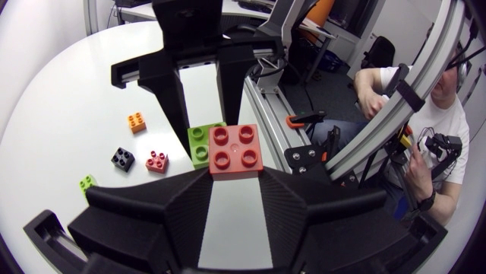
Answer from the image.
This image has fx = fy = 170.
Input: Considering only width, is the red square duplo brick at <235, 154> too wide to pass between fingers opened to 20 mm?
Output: yes
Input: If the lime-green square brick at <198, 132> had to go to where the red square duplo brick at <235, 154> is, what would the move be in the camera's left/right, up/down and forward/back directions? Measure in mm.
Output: 29 right, 13 down and 26 back
